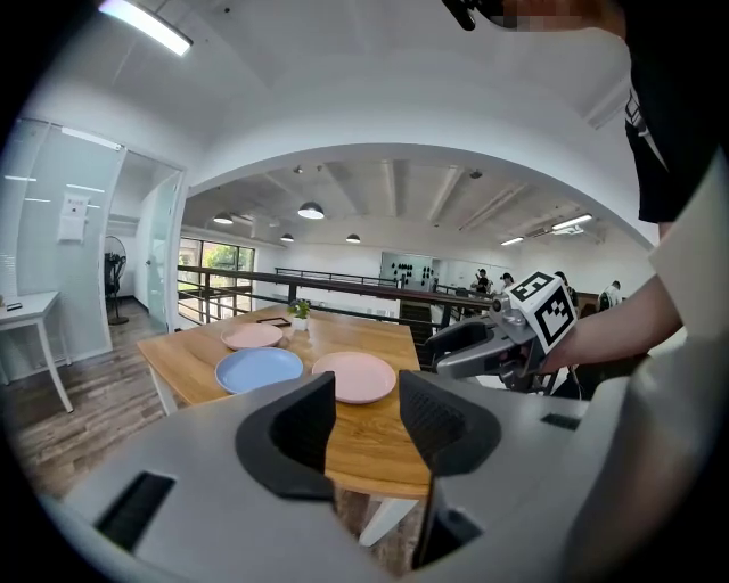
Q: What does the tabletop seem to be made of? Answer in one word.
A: Wood
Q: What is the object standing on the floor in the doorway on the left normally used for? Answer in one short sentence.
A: It is a fan, used to move air and keep people cool.
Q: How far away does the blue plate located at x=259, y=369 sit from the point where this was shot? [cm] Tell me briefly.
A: Around 44 cm.
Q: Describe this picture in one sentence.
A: A fisheye view past a gripper's dark jaws shows a table with plates and a small potted plant beside a railing, with a person holding another gripper on the right.
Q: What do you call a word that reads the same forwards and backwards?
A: A palindrome
